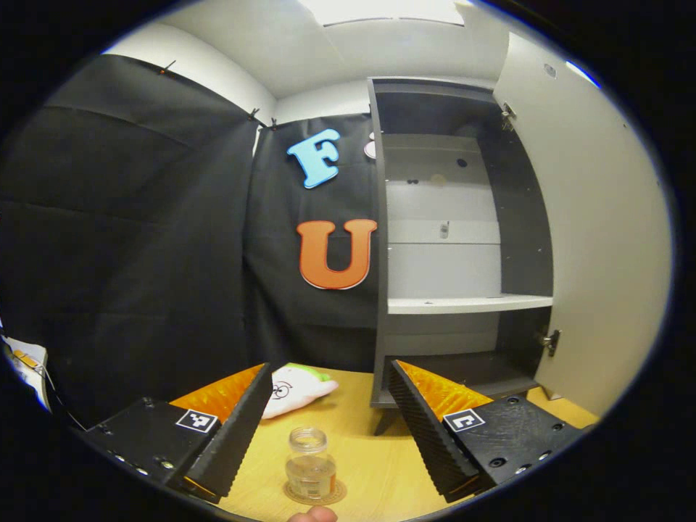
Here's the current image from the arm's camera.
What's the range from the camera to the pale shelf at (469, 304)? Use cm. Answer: 31.4
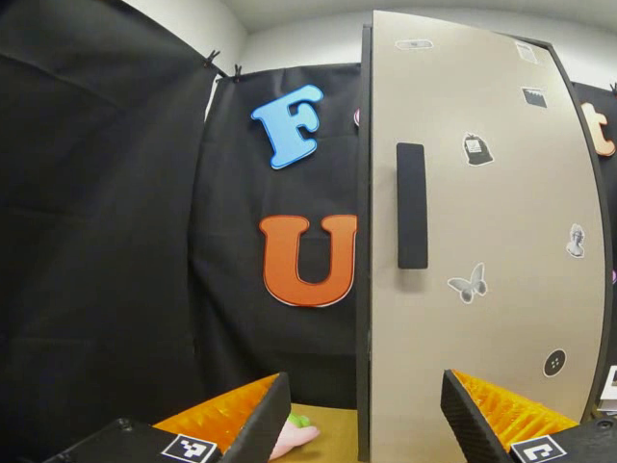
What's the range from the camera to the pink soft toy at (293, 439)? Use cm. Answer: 44.7
